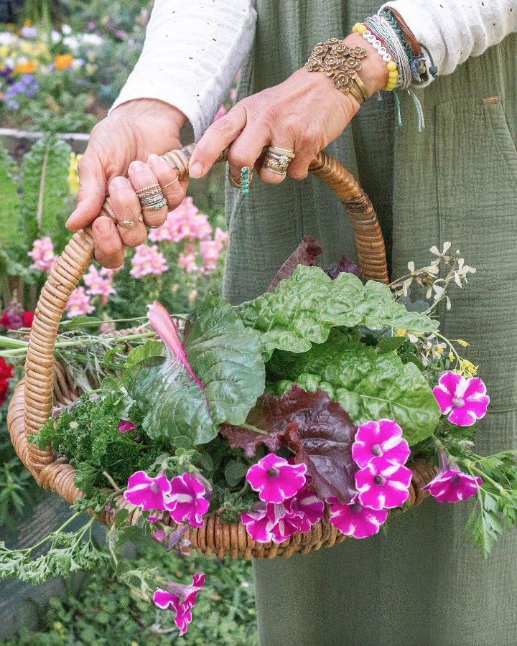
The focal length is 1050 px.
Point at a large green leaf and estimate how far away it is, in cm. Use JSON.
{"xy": [324, 309], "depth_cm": 91.7}
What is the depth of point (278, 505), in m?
0.850
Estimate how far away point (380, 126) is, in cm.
105.5
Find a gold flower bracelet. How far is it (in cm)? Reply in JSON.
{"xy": [339, 66], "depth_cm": 94.0}
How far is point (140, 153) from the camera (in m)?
0.987
